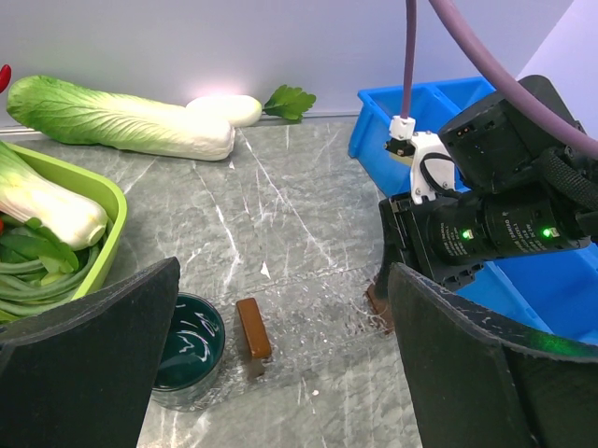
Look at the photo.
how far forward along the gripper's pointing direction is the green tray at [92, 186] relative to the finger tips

~22.1 cm

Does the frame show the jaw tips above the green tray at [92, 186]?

no

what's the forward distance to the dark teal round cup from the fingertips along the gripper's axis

~6.4 cm

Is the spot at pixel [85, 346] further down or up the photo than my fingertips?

down

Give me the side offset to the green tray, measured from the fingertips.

23.7 cm left

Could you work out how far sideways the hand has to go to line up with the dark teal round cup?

10.7 cm left

